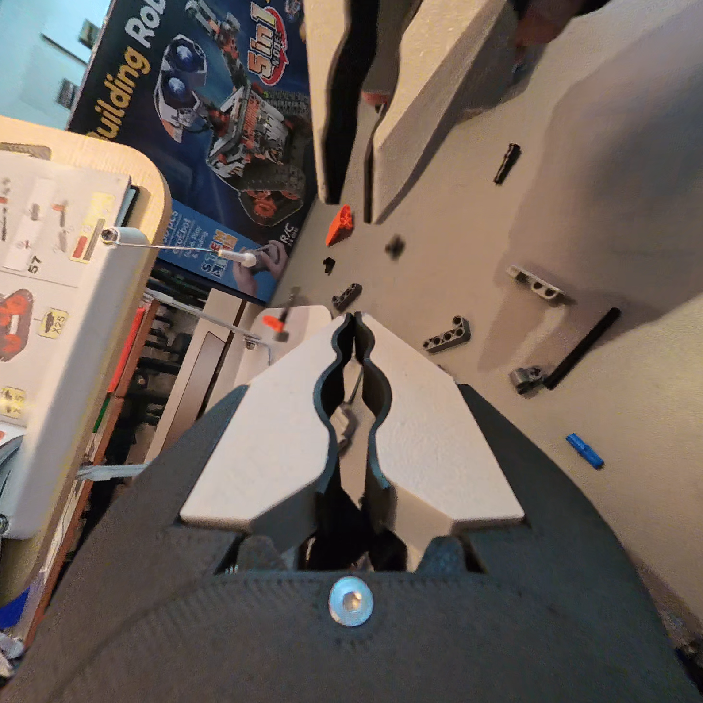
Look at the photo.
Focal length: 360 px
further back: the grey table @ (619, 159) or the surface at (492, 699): grey table @ (619, 159)
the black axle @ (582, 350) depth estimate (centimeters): 16.8
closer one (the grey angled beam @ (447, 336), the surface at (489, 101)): surface at (489, 101)
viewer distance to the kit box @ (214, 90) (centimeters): 34.0
